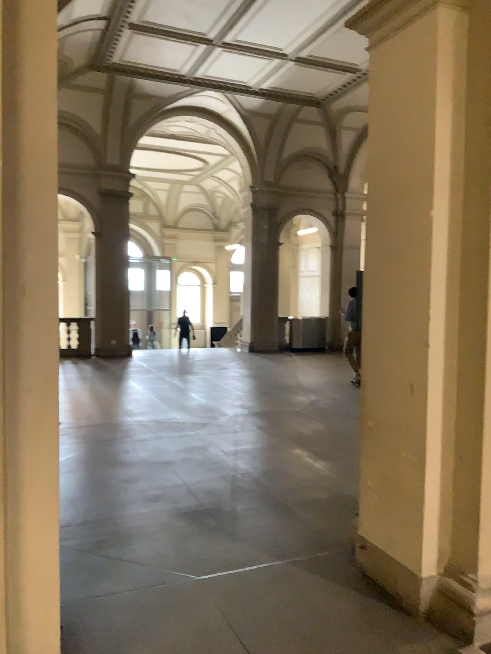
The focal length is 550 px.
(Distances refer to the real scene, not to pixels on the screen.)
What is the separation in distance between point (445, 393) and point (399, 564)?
955 millimetres

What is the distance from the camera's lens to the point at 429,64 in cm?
266

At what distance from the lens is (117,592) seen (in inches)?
116

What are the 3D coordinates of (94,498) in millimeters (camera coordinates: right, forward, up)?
(-1171, 4281, -1395)

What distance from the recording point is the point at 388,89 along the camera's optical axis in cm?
297

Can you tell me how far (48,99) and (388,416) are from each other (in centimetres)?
223

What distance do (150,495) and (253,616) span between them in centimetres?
177

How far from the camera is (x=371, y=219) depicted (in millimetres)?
3111

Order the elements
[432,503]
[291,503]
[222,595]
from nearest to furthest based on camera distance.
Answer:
1. [432,503]
2. [222,595]
3. [291,503]

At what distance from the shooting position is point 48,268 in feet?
6.51

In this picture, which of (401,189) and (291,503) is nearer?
(401,189)

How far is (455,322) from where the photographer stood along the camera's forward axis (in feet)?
9.05

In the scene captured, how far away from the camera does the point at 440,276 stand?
2.75 meters

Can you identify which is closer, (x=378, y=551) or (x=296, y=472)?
(x=378, y=551)

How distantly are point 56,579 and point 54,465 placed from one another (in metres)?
0.49

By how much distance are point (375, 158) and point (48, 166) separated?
1838mm

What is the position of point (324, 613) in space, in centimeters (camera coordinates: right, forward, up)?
(41, 280, -150)

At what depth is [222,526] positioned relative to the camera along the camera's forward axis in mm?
3811

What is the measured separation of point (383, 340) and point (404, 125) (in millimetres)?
1133

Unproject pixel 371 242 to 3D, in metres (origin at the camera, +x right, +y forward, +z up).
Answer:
(0.72, 3.11, 0.44)

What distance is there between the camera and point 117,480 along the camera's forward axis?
15.4ft

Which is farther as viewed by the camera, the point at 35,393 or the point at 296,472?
the point at 296,472

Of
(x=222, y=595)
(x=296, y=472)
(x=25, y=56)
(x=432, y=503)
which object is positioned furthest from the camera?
(x=296, y=472)
